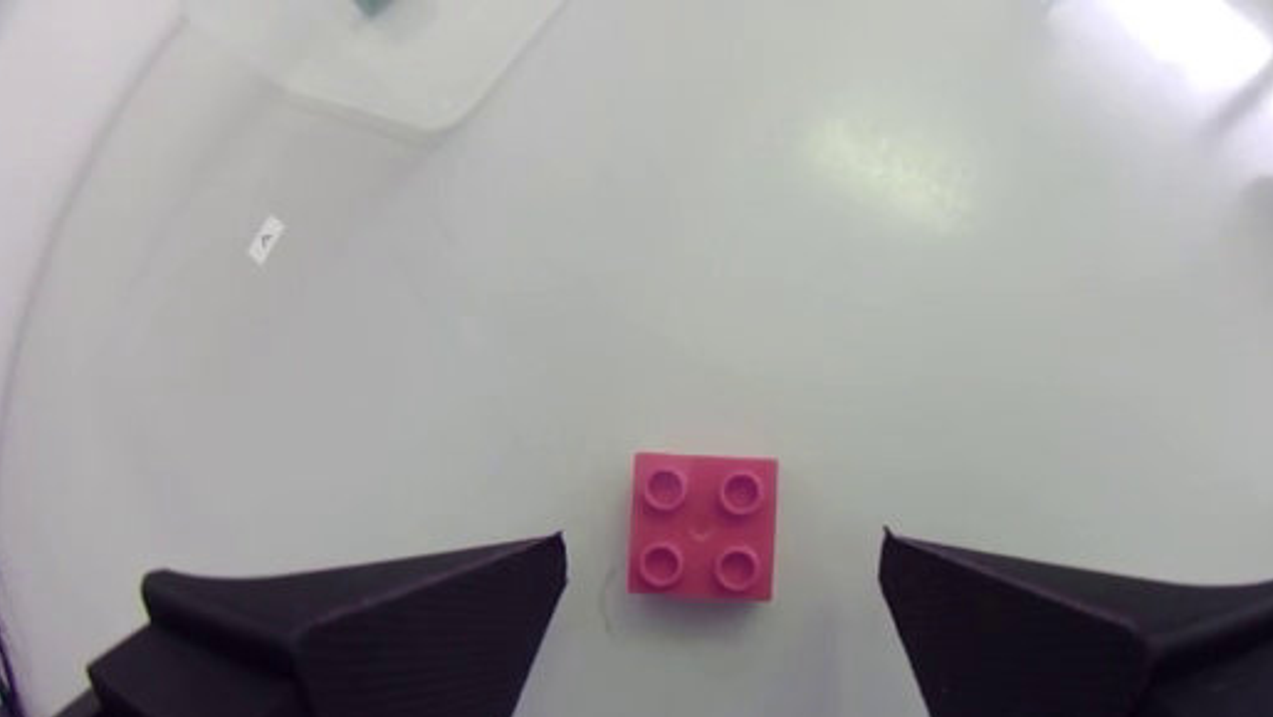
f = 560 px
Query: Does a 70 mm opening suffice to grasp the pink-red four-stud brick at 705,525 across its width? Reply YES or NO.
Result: YES
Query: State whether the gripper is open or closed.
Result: The gripper is open.
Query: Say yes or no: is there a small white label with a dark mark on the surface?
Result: Yes, there is a small white label with a dark mark on the surface.
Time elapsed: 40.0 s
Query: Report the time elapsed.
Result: The time elapsed is 40.0 s.
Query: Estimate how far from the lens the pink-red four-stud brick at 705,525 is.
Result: I'd estimate 119 mm.
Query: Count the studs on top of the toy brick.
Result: There are four studs on top of the brick.
